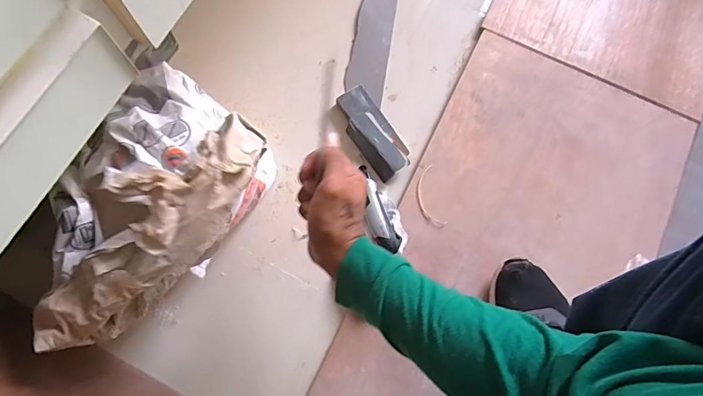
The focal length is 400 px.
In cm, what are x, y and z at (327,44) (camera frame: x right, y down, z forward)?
(-4.4, -28.4, 74.4)

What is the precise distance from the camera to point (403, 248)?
2.051 feet

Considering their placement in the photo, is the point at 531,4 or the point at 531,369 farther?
the point at 531,4

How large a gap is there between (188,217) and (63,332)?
16.2 cm

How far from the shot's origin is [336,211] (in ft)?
1.289

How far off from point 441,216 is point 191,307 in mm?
415

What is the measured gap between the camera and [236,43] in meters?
0.741

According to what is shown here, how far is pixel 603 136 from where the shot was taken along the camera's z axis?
69.5 centimetres

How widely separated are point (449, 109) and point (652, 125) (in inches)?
14.10

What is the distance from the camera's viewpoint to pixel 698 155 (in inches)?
27.44

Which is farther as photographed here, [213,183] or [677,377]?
[213,183]

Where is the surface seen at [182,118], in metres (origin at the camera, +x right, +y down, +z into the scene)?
(-0.188, -0.088, 0.443)

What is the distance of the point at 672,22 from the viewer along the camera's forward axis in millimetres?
792

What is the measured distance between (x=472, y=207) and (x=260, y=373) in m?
0.421

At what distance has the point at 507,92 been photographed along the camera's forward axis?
2.327 feet

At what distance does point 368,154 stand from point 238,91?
10.30 inches

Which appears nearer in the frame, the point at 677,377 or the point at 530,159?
the point at 677,377

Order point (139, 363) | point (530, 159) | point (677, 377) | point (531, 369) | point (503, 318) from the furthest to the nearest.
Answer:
point (530, 159), point (139, 363), point (503, 318), point (531, 369), point (677, 377)

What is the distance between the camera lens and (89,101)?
0.252m

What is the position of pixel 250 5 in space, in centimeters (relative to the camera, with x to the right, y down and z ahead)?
(-19.2, -36.8, 76.4)

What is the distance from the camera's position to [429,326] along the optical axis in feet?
1.173

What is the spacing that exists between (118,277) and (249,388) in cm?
31.6

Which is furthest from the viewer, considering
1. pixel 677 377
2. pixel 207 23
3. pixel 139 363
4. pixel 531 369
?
pixel 207 23
